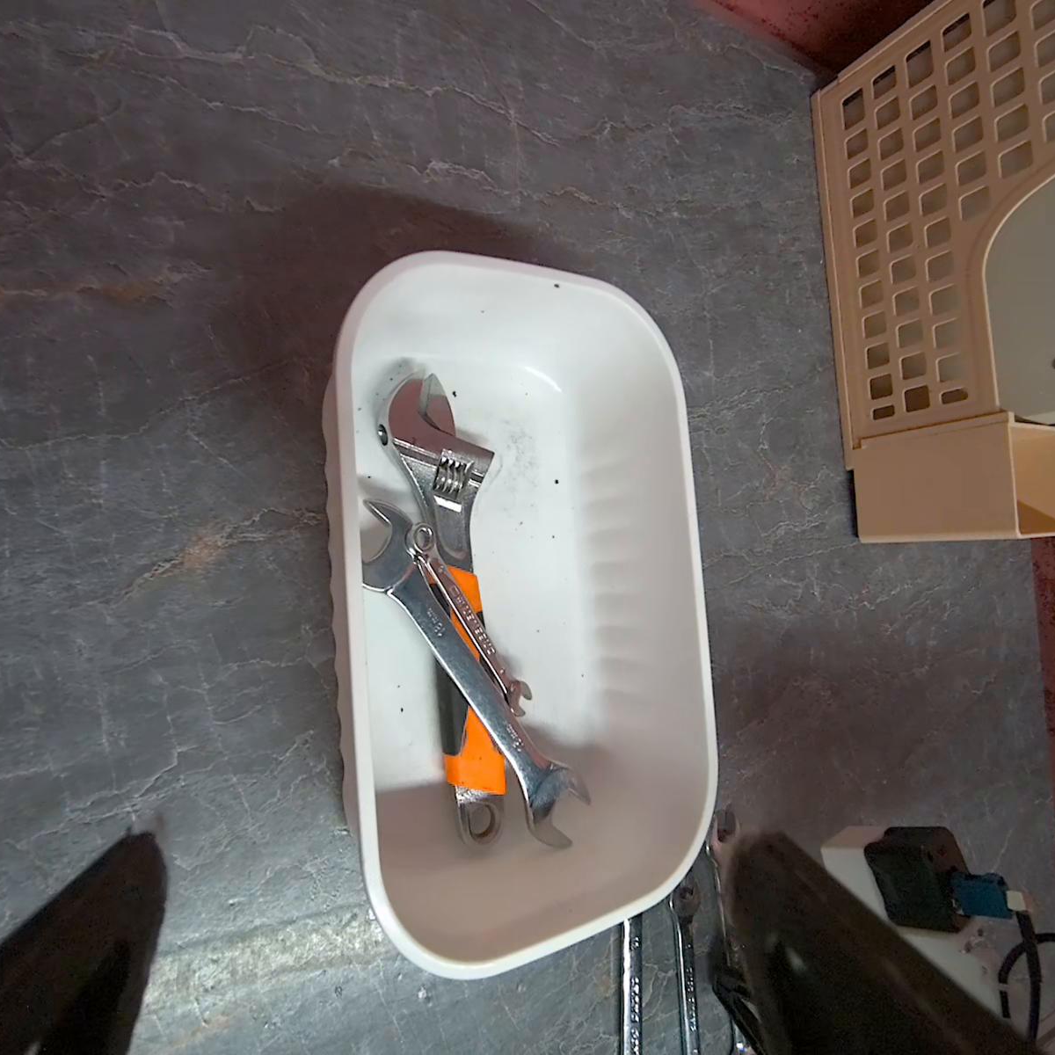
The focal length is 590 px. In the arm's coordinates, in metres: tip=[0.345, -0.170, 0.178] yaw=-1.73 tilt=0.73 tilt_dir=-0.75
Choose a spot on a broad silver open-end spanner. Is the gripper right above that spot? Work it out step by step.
Broad silver open-end spanner: pixel (393, 573)
Going straight down, the gripper lands at: (265, 701)
Error right in the picture ≈ 0.048 m
Error up in the picture ≈ 0.048 m
Picture right, in the arm's axes = (cos(yaw), sin(yaw)) = (cos(-1.73), sin(-1.73)) = (-0.159, -0.987)
Picture up, in the arm's axes = (-sin(yaw), cos(yaw)) = (0.987, -0.159)
Move = error right × picture right + error up × picture up = 0.048 × (-0.159, -0.987) + 0.048 × (0.987, -0.159) = (0.040, -0.055) m
Target = tip + move = (0.345, -0.170) + (0.040, -0.055) = (0.385, -0.225) m
Distance to move = √(0.040² + (-0.055)²) = 0.068 m
Lined up (within 0.02 m)? 0.068 ≥ 0.02, so no
